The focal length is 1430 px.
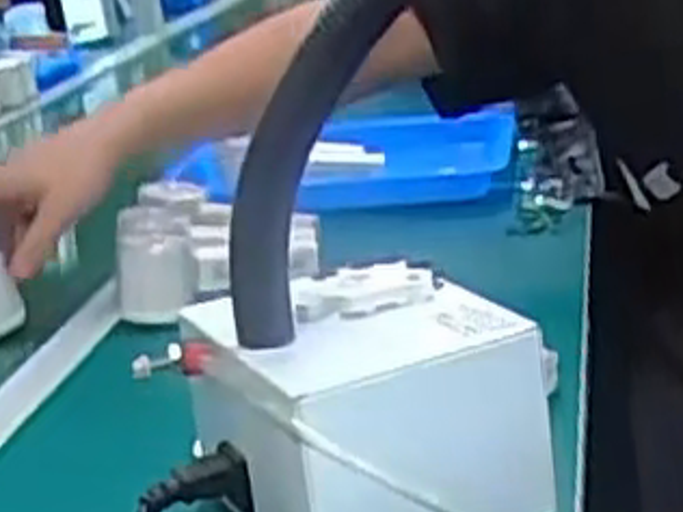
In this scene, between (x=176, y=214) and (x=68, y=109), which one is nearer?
(x=176, y=214)

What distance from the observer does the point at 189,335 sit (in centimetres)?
71.5

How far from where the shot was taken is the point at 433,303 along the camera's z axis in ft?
2.311

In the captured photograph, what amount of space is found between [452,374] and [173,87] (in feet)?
1.662

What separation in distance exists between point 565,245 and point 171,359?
457 millimetres

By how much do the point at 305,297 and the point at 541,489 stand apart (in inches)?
5.77

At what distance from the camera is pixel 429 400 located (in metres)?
0.637

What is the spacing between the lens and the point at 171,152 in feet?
3.823

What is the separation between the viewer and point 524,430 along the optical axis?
66.1 centimetres

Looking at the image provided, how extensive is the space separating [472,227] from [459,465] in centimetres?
50.4

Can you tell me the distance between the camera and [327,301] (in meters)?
0.702

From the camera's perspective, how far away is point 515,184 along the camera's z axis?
1238mm

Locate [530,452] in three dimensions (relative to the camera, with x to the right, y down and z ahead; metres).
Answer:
(0.088, 0.093, 0.666)

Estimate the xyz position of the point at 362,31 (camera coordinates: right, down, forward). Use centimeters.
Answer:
(0.9, -9.3, 60.0)

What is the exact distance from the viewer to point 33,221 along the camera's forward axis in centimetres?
121.4

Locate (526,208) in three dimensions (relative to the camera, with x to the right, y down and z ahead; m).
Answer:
(0.153, -0.040, 1.180)

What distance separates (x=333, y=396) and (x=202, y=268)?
0.420 meters

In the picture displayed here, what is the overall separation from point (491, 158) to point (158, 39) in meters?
1.241

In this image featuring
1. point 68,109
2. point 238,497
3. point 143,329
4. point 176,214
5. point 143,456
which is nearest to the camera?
point 238,497

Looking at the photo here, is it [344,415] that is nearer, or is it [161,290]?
[344,415]

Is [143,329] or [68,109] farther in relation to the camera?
[68,109]

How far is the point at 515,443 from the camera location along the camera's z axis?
0.664 meters

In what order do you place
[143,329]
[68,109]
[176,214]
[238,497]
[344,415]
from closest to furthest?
[344,415] < [238,497] < [143,329] < [176,214] < [68,109]
